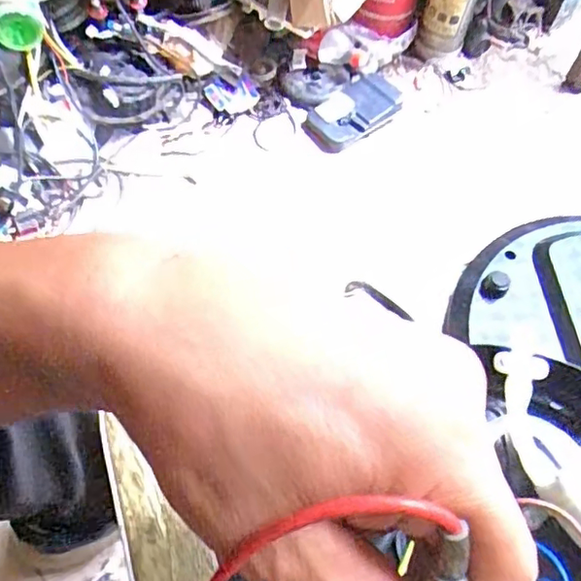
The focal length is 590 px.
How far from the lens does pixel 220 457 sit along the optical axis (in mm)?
136

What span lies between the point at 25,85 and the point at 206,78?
291 millimetres

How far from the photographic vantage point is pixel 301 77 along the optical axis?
1110mm

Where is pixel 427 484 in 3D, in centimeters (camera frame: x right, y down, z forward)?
(3.0, 4.3, 13.1)

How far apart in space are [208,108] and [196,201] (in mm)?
173

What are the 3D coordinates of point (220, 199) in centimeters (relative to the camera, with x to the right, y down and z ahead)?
(-13.4, -17.3, 112.8)

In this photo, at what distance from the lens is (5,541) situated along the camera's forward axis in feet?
2.22

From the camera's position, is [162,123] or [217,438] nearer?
[217,438]

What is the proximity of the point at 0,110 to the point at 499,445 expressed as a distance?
890mm

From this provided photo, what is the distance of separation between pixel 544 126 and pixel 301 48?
1.758 ft

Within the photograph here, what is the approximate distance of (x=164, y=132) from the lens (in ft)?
3.37

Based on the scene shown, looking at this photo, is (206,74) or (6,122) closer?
(6,122)

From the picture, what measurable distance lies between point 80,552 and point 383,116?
0.84 m

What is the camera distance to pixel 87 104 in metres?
0.98

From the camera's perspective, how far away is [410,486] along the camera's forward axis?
0.428 feet

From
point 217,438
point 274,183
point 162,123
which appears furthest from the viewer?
point 274,183

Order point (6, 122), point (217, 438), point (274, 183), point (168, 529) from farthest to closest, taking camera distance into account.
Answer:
1. point (274, 183)
2. point (6, 122)
3. point (168, 529)
4. point (217, 438)

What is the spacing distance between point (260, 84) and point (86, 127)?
12.37 inches

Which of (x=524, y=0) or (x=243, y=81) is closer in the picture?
(x=243, y=81)

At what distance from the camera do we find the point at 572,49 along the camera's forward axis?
4.207 feet

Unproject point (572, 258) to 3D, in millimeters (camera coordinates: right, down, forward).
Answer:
(175, -20, 369)

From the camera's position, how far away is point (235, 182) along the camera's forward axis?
43.90 inches

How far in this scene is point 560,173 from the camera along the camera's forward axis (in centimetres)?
126.4
